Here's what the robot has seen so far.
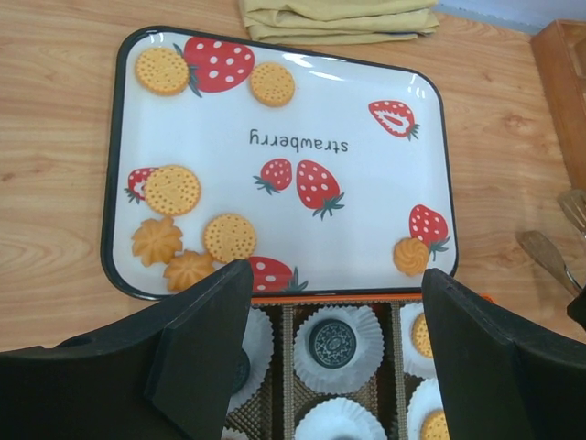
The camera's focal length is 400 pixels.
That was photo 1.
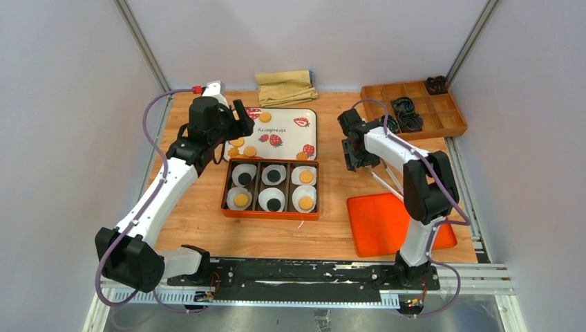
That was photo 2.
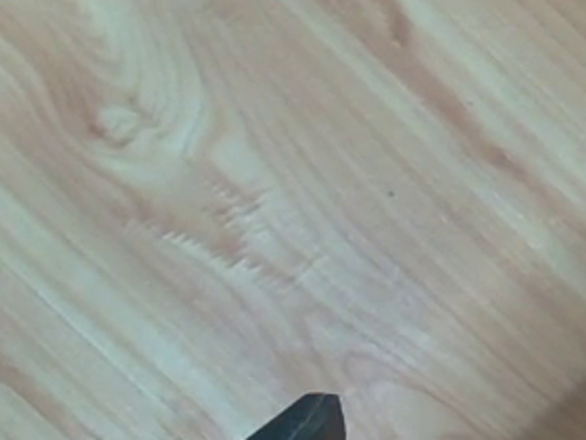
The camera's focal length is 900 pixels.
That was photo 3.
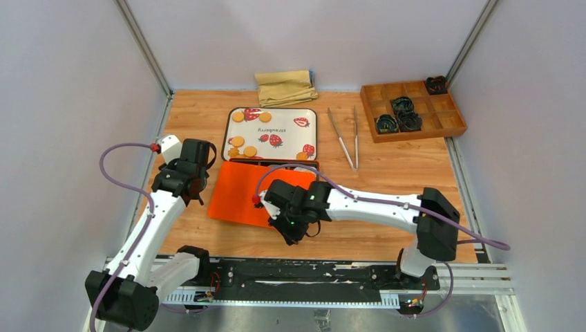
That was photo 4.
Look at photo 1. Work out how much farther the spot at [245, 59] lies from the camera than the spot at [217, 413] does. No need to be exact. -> 31 centimetres
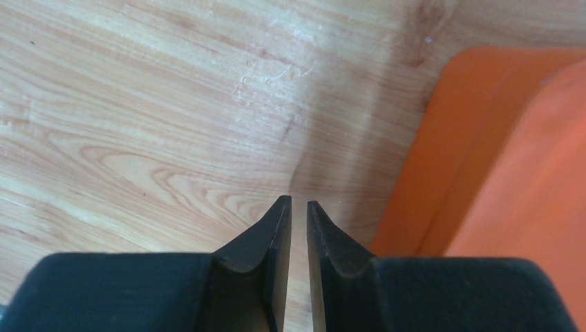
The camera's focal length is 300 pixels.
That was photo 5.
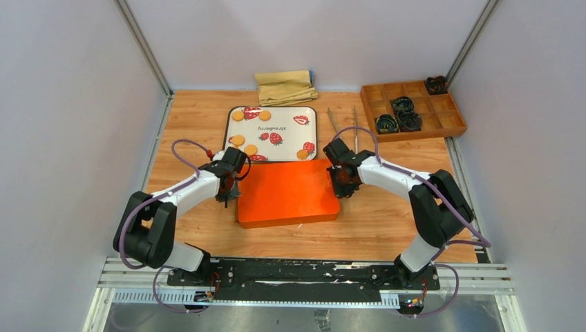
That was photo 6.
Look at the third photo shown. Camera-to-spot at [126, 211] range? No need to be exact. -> 32 centimetres
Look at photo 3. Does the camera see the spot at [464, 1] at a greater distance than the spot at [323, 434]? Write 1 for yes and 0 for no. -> 1
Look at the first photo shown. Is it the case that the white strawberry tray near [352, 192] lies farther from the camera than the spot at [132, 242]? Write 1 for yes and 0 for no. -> 1
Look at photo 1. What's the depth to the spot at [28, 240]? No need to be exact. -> 35 centimetres
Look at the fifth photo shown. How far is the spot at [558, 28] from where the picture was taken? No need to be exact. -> 11 centimetres
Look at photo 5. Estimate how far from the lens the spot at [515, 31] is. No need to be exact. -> 12 centimetres
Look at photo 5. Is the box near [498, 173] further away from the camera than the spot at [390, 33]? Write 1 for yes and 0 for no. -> 0
